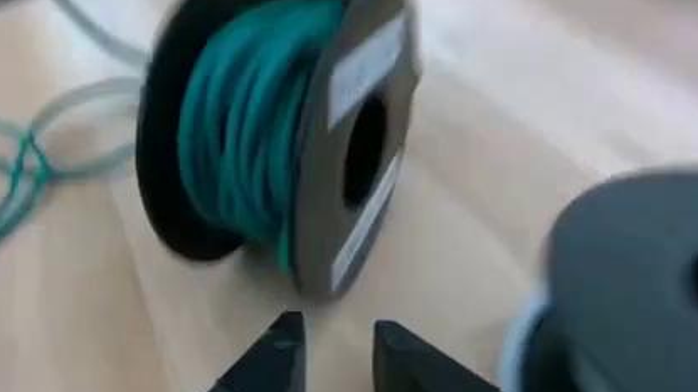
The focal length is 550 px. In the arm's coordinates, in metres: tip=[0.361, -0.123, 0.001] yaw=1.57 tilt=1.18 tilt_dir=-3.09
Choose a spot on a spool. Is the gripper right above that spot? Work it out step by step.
Spool: at (273, 110)
Where the gripper would land: (344, 371)
Gap right in the picture ≈ -0.010 m
Gap up in the picture ≈ 0.026 m
Picture right, in the arm's axes = (cos(yaw), sin(yaw)) = (cos(1.57), sin(1.57)) = (0.001, 1.000)
Picture up, in the arm's axes = (-sin(yaw), cos(yaw)) = (-1.000, 0.001)
Move = gap right × picture right + gap up × picture up = -0.010 × (0.001, 1.000) + 0.026 × (-1.000, 0.001) = (-0.026, -0.010) m
Goal = tip + move = (0.361, -0.123) + (-0.026, -0.010) = (0.335, -0.133) m
Distance to move = √((-0.026)² + (-0.010)²) = 0.028 m
Lined up (within 0.02 m)? 0.028 ≥ 0.02, so no
